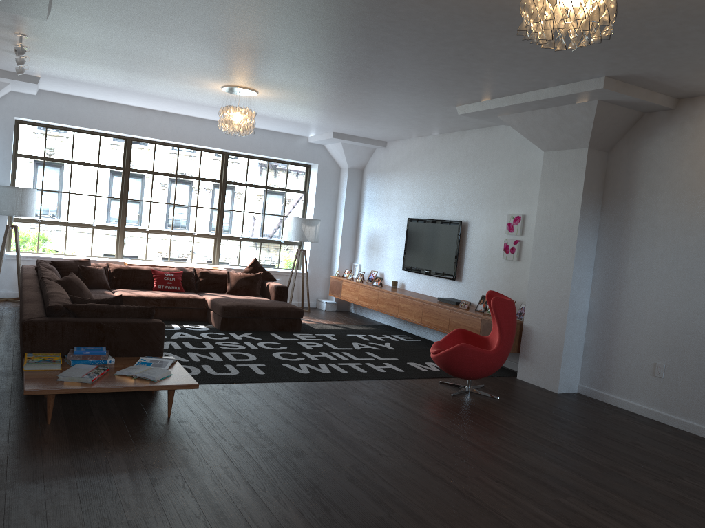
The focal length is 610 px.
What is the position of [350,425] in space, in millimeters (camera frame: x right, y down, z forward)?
(-13, 1225, 4613)

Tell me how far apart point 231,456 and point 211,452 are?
0.46 ft

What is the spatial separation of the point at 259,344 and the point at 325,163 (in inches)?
180

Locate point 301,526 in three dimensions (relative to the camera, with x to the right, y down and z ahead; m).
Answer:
(-0.25, 1.29, 3.01)

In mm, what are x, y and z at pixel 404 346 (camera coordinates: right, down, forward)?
(689, 1091, 8093)

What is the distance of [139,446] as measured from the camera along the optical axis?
3.80 m

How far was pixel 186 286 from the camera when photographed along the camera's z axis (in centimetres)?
884

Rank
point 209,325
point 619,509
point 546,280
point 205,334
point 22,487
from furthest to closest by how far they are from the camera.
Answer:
point 209,325 > point 205,334 > point 546,280 > point 619,509 > point 22,487

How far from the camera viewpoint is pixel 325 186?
1090cm

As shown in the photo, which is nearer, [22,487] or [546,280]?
[22,487]

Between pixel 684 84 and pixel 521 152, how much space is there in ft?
7.83

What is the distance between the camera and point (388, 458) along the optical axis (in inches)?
158

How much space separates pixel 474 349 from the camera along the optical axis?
566 centimetres

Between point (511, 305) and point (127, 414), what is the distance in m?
3.50

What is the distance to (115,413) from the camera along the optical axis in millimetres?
4352

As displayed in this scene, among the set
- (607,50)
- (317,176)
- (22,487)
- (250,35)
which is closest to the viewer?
(22,487)

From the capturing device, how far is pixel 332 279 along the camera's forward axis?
419 inches

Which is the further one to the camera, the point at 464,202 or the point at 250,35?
the point at 464,202

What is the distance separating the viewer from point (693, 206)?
549cm

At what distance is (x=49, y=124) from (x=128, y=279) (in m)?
2.71

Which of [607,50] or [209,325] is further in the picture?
[209,325]

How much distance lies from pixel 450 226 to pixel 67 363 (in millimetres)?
5388

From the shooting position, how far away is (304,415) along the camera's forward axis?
187 inches
